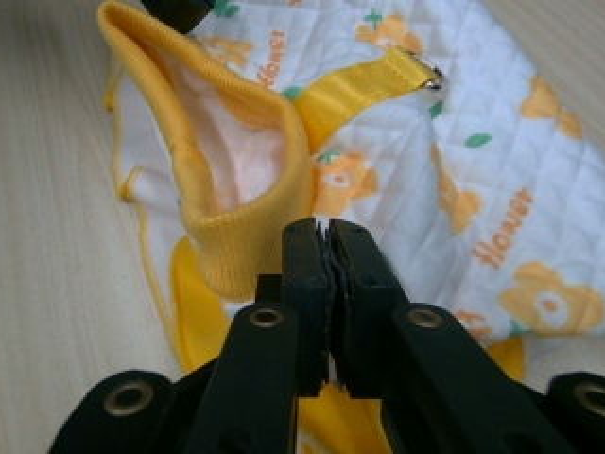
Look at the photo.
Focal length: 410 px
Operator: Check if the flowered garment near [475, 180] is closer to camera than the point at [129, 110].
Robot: yes
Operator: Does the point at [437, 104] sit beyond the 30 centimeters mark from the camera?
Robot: no
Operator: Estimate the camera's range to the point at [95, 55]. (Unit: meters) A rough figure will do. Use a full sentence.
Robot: Looking through the camera, the point at [95, 55] is about 0.21 meters away.
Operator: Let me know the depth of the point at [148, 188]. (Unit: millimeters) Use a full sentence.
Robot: Seen from the camera, the point at [148, 188] lies at a depth of 175 millimeters.
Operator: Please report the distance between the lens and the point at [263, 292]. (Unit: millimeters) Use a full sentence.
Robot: From where the picture was taken, the point at [263, 292] is about 86 millimeters away.
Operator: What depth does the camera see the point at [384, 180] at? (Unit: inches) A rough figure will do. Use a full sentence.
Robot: The distance from the camera to the point at [384, 180] is 4 inches.
